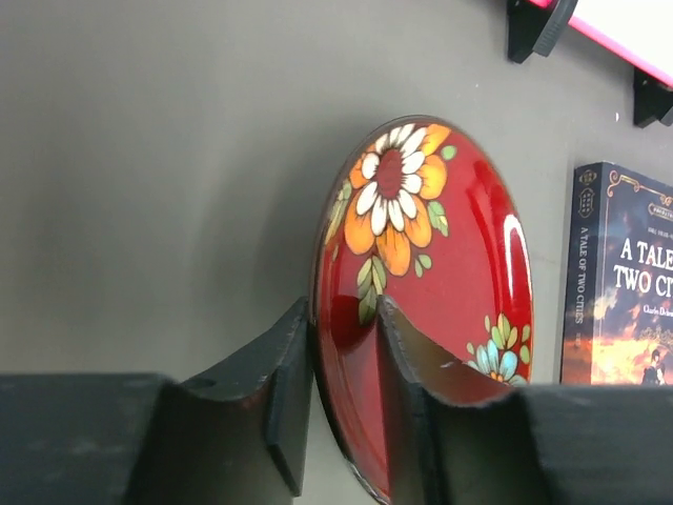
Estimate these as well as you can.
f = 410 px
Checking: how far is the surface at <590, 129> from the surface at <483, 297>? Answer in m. Around 0.163 metres
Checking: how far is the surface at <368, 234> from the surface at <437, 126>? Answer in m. Around 0.057 metres
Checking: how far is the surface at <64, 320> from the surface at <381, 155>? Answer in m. Around 0.123 metres
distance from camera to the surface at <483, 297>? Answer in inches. Around 8.1 inches
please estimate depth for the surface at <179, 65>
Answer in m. Around 0.151 metres
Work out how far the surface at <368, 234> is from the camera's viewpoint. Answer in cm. Around 15.8 centimetres
